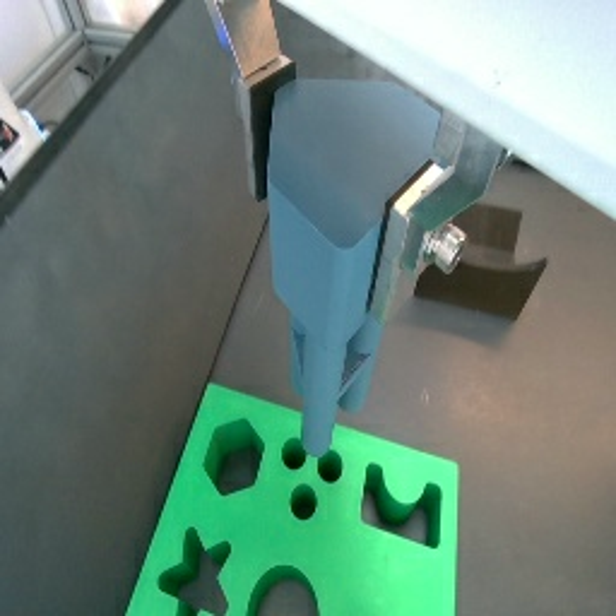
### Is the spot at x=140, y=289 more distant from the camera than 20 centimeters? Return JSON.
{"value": true}

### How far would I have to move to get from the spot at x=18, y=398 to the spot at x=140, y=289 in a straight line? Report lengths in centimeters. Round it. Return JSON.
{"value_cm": 12}

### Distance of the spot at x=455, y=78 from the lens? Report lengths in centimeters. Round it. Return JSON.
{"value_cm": 8}

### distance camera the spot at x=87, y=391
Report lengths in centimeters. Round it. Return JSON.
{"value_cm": 32}

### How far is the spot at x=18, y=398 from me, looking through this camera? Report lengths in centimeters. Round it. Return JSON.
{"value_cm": 29}

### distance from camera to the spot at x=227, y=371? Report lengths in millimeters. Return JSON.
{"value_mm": 422}

